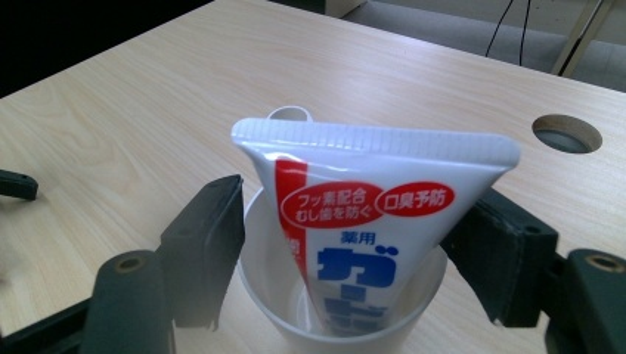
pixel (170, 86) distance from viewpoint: 0.383 metres
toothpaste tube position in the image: (362, 221)
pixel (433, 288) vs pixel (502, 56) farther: pixel (502, 56)
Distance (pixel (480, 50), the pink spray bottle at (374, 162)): not found
